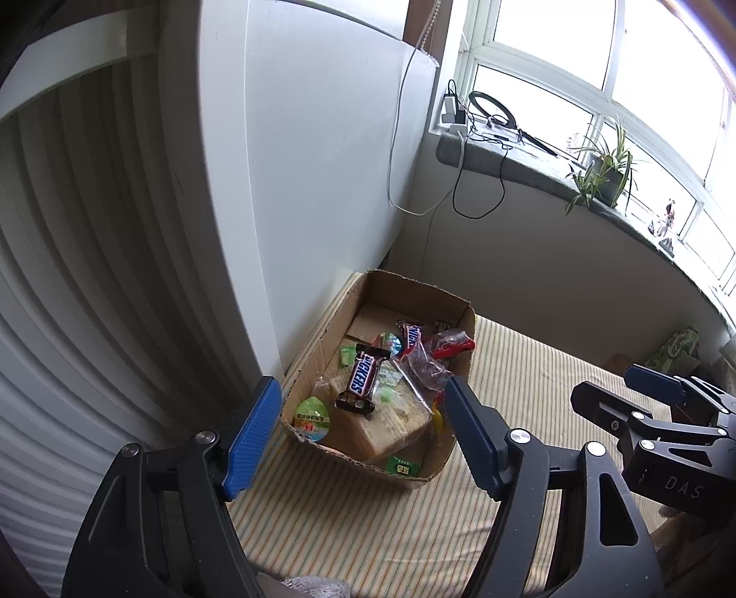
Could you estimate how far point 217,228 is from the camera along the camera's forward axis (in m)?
0.15

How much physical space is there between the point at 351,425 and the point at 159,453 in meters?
0.24

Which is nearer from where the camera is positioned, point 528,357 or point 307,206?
point 307,206

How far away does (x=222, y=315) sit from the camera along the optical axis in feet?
0.74

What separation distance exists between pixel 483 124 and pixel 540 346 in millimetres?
1037

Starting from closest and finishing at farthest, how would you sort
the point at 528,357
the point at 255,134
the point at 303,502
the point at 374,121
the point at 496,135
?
the point at 255,134, the point at 303,502, the point at 374,121, the point at 528,357, the point at 496,135

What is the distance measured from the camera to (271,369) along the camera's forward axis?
299mm

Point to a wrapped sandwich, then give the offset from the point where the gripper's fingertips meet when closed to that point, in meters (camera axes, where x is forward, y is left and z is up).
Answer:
(390, 428), offset (0.144, -0.029, -0.092)

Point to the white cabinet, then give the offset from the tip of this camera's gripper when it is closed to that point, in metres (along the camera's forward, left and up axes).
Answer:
(322, 162), offset (0.123, 0.039, 0.177)

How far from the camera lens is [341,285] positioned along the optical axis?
472 millimetres

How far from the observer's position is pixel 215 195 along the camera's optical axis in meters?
0.14

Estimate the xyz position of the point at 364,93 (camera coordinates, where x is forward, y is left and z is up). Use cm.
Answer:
(25.9, -0.2, 24.3)

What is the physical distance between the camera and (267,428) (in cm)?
9.6

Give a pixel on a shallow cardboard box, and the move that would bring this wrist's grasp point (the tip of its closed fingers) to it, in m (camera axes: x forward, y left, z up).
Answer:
(462, 363), offset (0.203, -0.124, -0.037)

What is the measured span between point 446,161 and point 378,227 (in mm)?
290

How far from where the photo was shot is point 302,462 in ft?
0.91

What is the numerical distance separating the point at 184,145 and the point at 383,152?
0.36m

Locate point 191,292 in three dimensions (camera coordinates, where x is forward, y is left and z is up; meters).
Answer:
(0.228, 0.158, 0.012)

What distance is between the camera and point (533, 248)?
27.01 inches

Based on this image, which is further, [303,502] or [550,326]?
[550,326]
